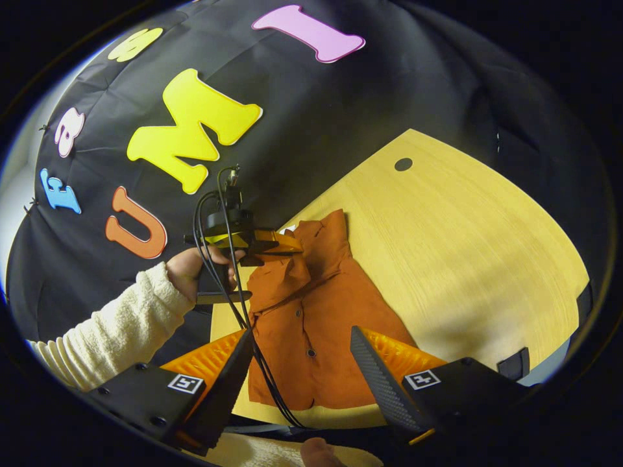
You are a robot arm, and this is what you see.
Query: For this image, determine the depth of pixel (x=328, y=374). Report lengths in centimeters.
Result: 34.0 centimeters
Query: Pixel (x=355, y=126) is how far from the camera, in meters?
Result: 0.552 meters
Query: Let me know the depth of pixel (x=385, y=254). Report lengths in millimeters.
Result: 436 millimeters
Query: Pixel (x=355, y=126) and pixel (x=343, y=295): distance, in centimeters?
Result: 54.5 centimeters
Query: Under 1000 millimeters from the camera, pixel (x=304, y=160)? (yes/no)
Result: Yes
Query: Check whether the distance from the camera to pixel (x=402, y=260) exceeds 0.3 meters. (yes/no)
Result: Yes
